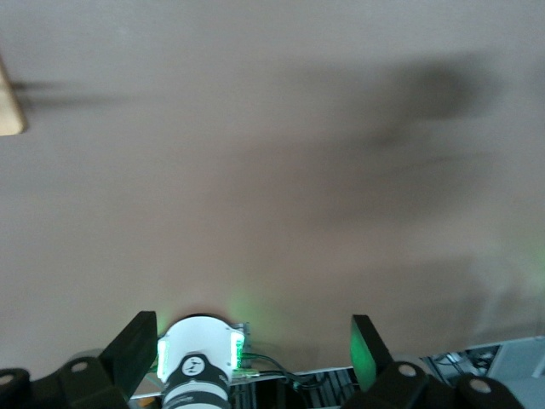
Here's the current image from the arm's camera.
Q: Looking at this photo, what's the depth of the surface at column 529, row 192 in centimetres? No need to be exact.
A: Roughly 67 centimeters.
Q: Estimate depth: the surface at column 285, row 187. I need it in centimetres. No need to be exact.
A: Looks like 58 centimeters.
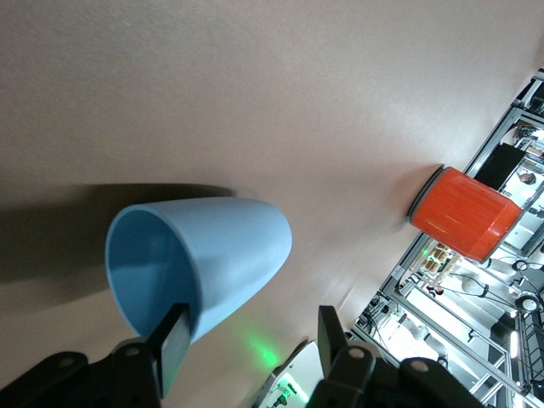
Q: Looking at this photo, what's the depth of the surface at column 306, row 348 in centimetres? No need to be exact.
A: Roughly 83 centimeters.
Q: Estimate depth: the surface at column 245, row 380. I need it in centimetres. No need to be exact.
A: Looks like 60 centimeters.
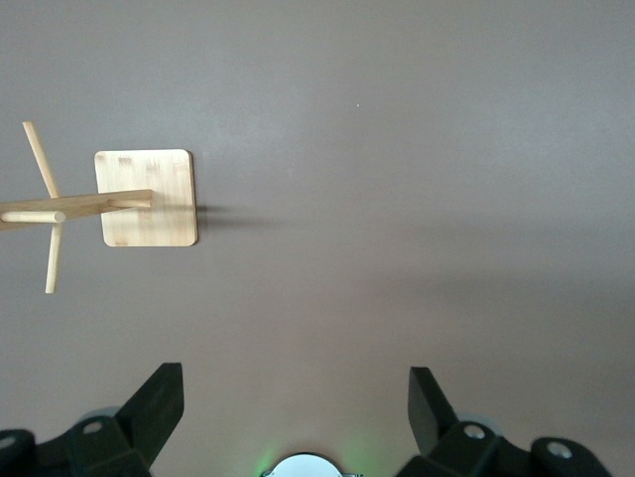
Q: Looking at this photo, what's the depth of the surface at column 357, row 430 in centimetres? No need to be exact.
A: Roughly 71 centimeters.
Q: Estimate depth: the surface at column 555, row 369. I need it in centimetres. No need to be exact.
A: Looks like 68 centimeters.
